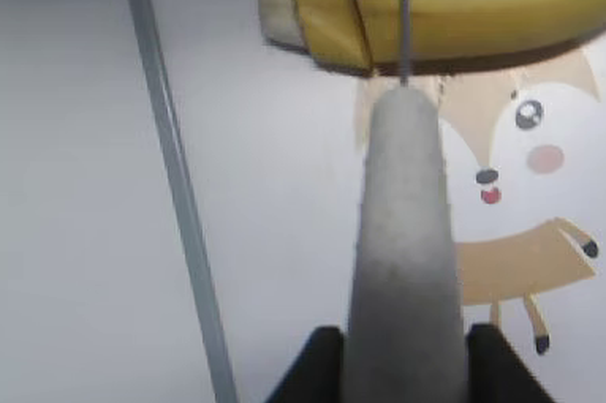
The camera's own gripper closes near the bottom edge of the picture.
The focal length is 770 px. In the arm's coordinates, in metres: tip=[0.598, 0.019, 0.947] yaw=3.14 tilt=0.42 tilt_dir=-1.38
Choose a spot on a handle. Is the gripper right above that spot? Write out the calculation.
Handle: at (410, 286)
Where the gripper would land: (408, 387)
Offset right in the picture ≈ 0.001 m
Offset up in the picture ≈ 0.016 m
Picture right, in the arm's axes = (cos(yaw), sin(yaw)) = (cos(3.14), sin(3.14)) = (-1.000, 0.002)
Picture up, in the arm's axes = (-sin(yaw), cos(yaw)) = (-0.002, -1.000)
Move = offset right × picture right + offset up × picture up = 0.001 × (-1.000, 0.002) + 0.016 × (-0.002, -1.000) = (-0.001, -0.016) m
Goal = tip + move = (0.598, 0.019) + (-0.001, -0.016) = (0.597, 0.003) m
Length of the move = √((-0.001)² + (-0.016)²) = 0.016 m
Lined up (within 0.02 m)? 0.016 < 0.02, so yes
